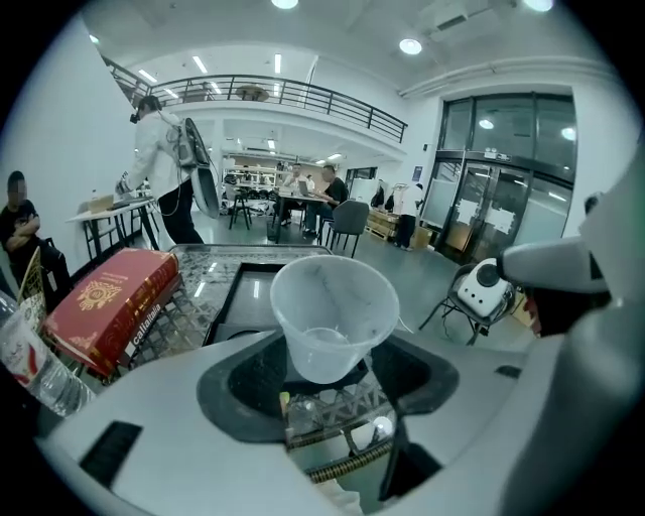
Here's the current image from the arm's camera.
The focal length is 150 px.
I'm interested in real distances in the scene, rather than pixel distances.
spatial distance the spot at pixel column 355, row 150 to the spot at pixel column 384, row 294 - 521.1 centimeters
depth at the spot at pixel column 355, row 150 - 403.1 centimeters
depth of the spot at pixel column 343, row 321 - 10.7 centimeters
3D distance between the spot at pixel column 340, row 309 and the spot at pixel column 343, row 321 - 1.0 centimeters
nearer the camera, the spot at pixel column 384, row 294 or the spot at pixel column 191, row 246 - the spot at pixel column 384, row 294
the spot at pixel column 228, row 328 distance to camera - 20.6 centimeters
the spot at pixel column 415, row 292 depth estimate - 166.9 centimeters
